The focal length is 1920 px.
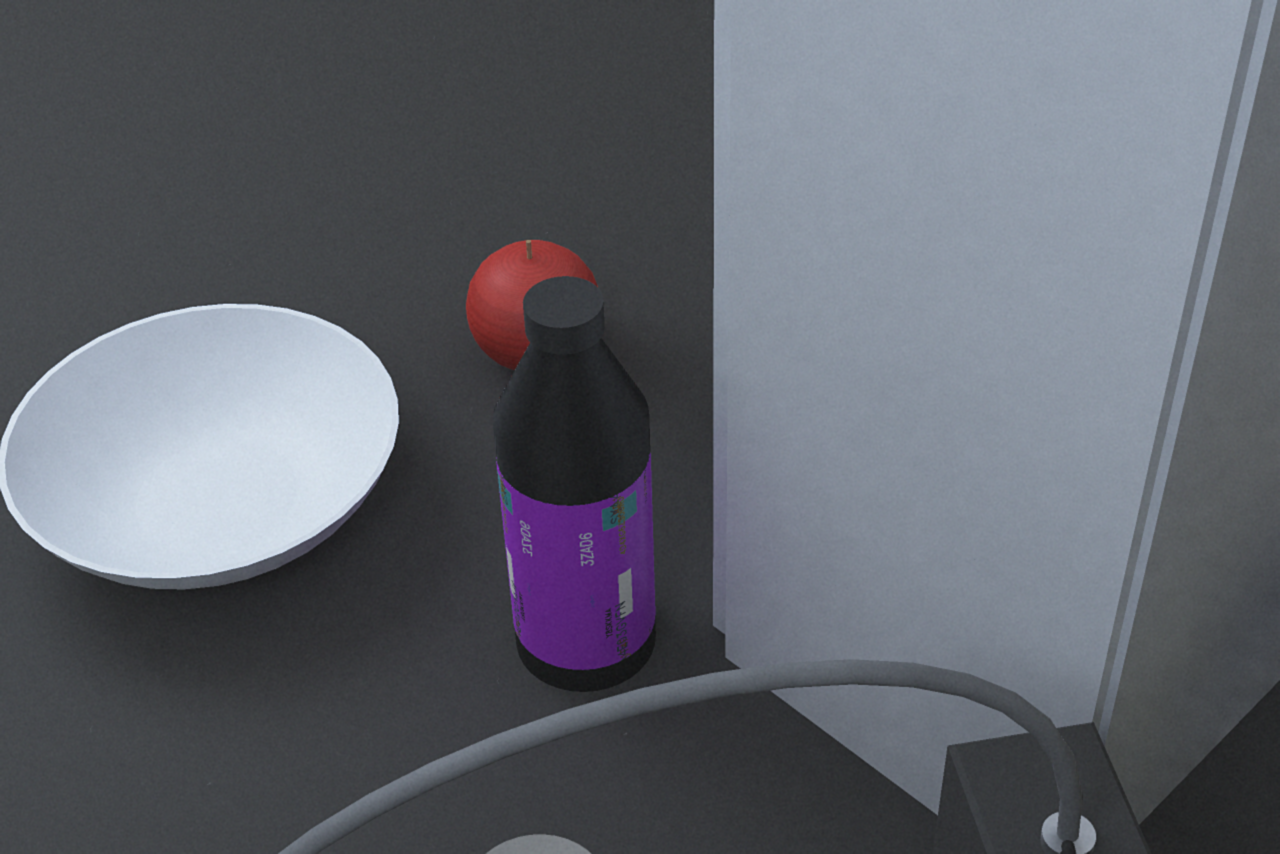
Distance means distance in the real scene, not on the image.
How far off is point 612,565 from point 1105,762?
0.225m

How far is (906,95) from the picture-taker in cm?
57.3

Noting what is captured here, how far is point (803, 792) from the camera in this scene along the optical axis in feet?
2.560

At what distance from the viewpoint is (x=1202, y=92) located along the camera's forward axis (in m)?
0.493

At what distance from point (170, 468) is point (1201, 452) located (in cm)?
51.5

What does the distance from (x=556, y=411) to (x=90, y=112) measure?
1.817 feet

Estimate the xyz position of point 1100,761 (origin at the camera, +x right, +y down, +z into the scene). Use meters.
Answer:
(0.151, 0.109, 0.627)

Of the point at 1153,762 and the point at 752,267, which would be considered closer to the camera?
the point at 752,267

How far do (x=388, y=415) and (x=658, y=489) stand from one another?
0.432 ft

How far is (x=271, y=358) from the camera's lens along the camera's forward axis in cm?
94.5

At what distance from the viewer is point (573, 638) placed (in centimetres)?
79.7

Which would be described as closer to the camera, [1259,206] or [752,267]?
[1259,206]

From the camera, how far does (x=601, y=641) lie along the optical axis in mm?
800

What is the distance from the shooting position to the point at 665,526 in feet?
2.922

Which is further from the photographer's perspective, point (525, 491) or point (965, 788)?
point (525, 491)

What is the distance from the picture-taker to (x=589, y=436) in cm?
72.6

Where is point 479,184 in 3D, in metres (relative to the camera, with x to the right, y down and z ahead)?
(-0.091, -0.138, 1.089)
